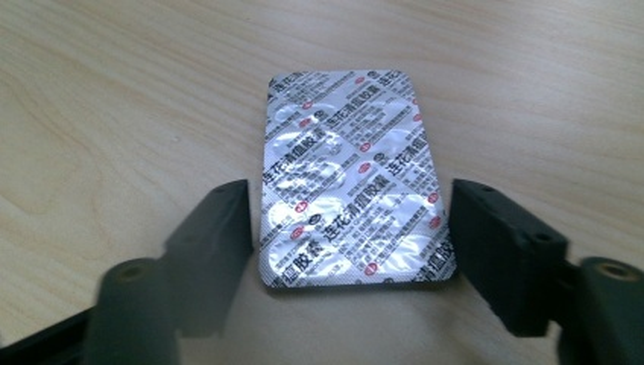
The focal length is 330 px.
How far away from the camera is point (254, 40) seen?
0.16m

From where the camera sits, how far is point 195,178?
4.68 inches

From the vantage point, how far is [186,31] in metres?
0.16

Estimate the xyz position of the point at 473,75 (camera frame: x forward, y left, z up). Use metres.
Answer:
(0.144, -0.067, 0.047)

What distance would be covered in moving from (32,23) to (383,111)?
0.18m

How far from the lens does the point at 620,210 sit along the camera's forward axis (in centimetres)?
11.3

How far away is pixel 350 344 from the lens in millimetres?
93

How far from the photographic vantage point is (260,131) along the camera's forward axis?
0.13 m

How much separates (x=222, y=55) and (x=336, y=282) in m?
0.12

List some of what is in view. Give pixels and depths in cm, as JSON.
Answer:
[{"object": "foil blister pack", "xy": [350, 178], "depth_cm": 9.2}]

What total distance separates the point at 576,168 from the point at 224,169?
5.11 inches

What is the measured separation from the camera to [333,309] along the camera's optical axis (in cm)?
9.7

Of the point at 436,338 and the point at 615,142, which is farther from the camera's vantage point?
the point at 615,142

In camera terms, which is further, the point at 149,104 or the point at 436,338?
the point at 149,104

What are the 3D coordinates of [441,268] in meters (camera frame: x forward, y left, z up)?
(0.087, -0.032, -0.023)

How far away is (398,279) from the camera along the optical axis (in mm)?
94

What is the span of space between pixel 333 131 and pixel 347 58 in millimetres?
65

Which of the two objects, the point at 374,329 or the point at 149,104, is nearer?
the point at 374,329
